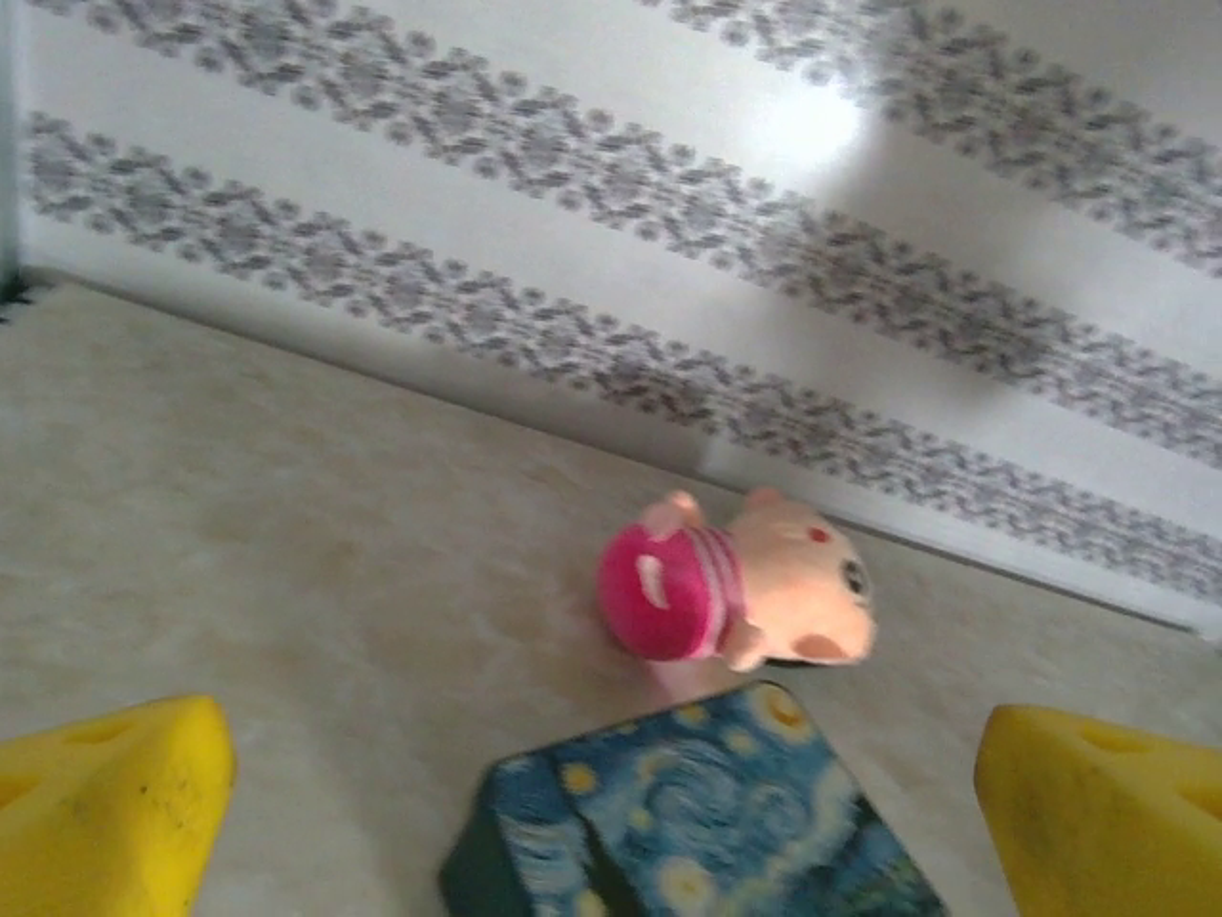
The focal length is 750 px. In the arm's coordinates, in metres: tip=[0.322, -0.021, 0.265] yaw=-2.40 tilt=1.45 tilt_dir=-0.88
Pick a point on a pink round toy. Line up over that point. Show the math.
Pink round toy: pixel (753, 591)
Spot straight below the gripper: below the picture
Offset right in the picture: about 0.171 m
Offset up in the picture: about 0.272 m
Picture right, in the arm's axes = (cos(yaw), sin(yaw)) = (cos(-2.40), sin(-2.40)) = (-0.737, -0.675)
Picture up, in the arm's axes = (-sin(yaw), cos(yaw)) = (0.675, -0.737)
Move = offset right * picture right + offset up * picture up = 0.171 * (-0.737, -0.675) + 0.272 * (0.675, -0.737) = (0.058, -0.316) m
Target = tip + move = (0.322, -0.021) + (0.058, -0.316) = (0.380, -0.337) m
Length of the move = sqrt(0.058^2 + (-0.316)^2) = 0.321 m
Lined up already (within 0.02 m)? 0.321 >= 0.02, so no
